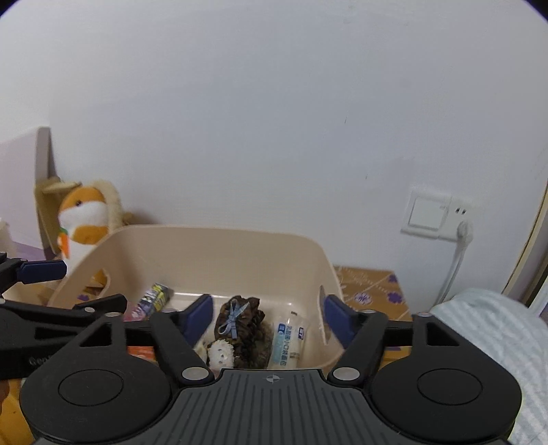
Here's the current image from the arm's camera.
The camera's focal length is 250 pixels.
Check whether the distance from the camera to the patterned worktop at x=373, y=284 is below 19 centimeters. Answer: No.
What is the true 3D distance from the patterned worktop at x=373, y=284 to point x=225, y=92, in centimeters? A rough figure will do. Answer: 42 centimeters.
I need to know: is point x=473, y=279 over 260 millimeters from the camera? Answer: Yes.
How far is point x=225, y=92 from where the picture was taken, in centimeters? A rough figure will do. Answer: 36 centimeters.
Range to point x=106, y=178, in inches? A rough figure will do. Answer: 18 inches.
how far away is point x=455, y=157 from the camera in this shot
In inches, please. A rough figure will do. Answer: 14 inches.
